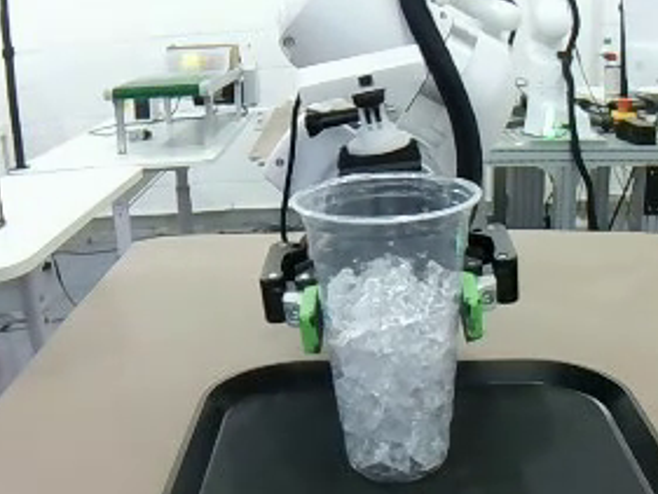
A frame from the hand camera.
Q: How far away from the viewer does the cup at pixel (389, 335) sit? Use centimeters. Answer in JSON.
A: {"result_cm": 39.7}
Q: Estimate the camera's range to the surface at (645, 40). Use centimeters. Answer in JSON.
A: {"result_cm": 239.4}
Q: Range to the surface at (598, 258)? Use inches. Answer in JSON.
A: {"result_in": 31.3}
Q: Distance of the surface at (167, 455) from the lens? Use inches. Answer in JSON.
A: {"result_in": 18.6}
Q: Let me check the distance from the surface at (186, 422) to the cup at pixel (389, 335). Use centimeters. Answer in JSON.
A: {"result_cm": 17.3}
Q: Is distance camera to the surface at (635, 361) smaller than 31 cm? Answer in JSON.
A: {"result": false}
